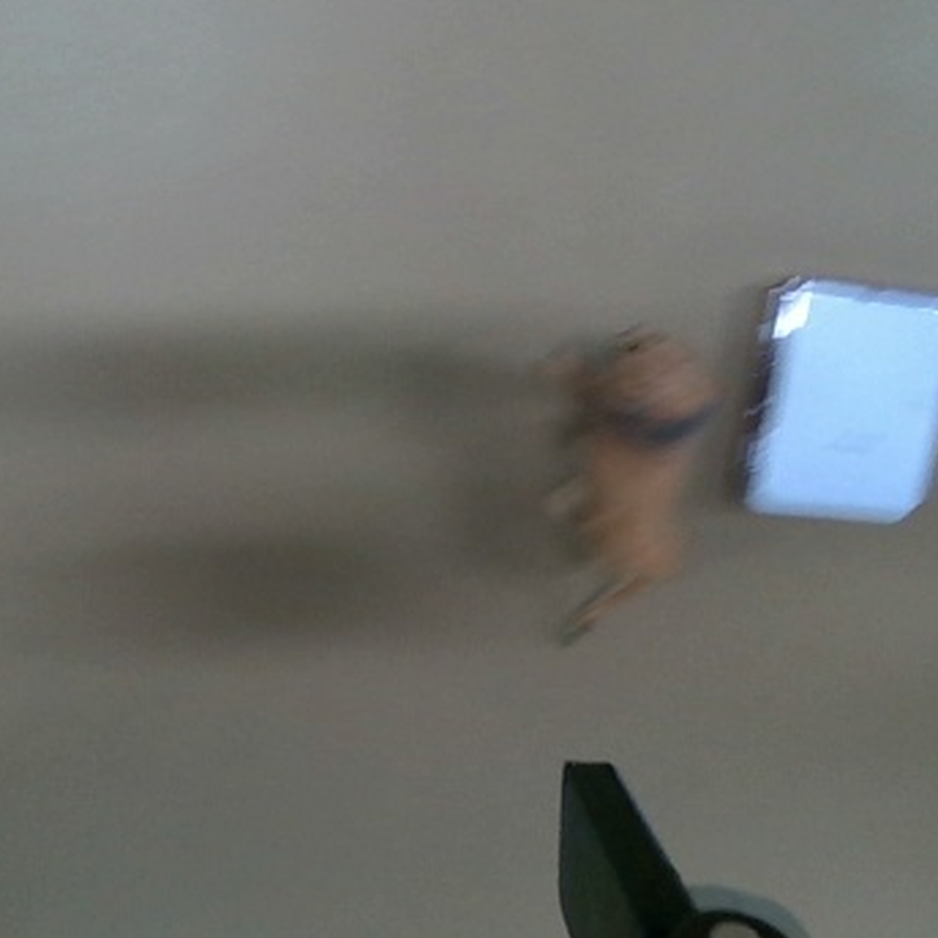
Would sliding the phone leftward in the image start closing the horizontal gap to the statue?
yes

If the statue got shoved toward the phone, would it move to the right from the camera's view?
yes

